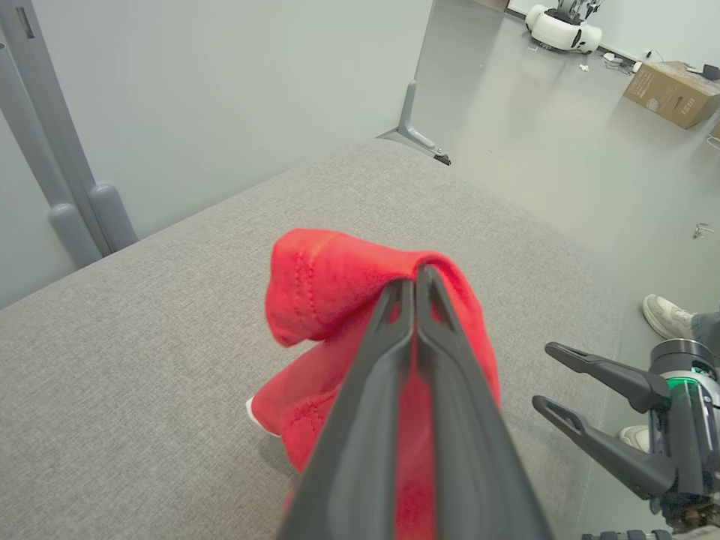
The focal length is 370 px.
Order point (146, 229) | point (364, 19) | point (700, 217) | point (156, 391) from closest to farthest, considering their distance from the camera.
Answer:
1. point (156, 391)
2. point (146, 229)
3. point (364, 19)
4. point (700, 217)

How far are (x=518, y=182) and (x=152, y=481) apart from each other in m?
1.482

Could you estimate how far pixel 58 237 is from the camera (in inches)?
24.14

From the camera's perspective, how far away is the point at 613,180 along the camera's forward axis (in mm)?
1529

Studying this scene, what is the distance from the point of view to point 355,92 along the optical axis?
990 mm

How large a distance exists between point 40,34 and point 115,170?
0.712 ft

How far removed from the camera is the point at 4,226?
543mm

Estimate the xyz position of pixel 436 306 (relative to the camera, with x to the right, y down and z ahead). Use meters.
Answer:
(0.019, 0.009, 0.089)

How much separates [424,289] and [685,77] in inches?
127.87

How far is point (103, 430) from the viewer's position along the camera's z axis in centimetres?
26.9

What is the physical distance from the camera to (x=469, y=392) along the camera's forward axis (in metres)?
0.064

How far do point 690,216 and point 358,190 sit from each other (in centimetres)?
170.4

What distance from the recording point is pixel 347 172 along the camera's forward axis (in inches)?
21.41

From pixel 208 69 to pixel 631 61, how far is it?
11.702ft

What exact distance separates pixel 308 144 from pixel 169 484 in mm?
855

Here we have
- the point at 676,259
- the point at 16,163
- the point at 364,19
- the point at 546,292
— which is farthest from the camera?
the point at 676,259

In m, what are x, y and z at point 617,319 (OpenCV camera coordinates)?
(0.332, 0.065, 0.435)

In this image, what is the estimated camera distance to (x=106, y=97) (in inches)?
22.05

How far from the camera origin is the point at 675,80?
2.058 m

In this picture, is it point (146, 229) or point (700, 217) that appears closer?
point (146, 229)

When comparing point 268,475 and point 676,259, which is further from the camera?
point 676,259

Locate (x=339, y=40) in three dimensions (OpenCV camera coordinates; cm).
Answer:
(-4.8, -53.8, 83.8)
